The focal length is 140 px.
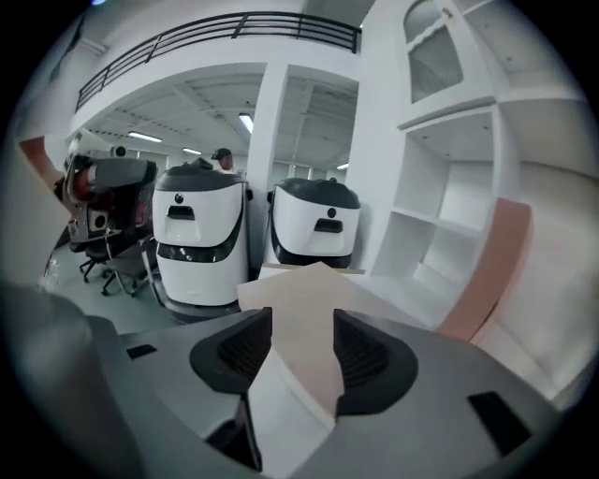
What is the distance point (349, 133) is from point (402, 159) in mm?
3412

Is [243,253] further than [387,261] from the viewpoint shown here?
Yes

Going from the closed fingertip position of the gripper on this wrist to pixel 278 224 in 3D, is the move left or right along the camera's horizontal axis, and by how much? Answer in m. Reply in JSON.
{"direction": "left", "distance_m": 0.126}

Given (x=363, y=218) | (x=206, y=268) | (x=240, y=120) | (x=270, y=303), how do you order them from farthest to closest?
(x=240, y=120) > (x=363, y=218) > (x=206, y=268) > (x=270, y=303)

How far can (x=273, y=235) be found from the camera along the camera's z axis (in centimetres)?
84.6

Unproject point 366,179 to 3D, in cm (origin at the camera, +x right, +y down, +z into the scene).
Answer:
(49.4, -45.6, 96.9)

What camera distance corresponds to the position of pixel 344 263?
890 mm

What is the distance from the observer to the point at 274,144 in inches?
50.85

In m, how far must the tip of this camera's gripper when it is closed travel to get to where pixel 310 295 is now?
0.151

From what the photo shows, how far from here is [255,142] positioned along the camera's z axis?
3.855 ft

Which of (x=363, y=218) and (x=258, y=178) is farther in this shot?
(x=258, y=178)

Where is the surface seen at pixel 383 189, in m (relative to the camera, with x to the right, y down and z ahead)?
(0.500, -0.304, 0.766)

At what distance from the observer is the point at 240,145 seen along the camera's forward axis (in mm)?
3959

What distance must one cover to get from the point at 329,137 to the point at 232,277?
3.933 meters

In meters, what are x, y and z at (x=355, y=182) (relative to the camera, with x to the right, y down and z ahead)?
(0.476, -0.499, 1.156)

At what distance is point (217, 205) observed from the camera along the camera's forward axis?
66.5 cm

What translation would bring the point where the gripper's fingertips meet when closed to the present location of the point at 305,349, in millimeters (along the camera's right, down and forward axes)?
(13, 89, 48)

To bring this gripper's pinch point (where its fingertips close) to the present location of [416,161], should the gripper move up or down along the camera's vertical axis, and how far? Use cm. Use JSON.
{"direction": "up", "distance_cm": 29.2}

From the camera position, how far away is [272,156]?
1338 mm

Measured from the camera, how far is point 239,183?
2.689 feet

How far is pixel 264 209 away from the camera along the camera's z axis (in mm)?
1396

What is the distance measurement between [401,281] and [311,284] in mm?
397

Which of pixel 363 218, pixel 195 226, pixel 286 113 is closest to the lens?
pixel 195 226

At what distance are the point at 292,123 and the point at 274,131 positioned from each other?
2.023 m

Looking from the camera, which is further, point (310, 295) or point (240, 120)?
point (240, 120)

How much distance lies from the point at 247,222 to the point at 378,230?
1.020m

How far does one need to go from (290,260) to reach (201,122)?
14.036 ft
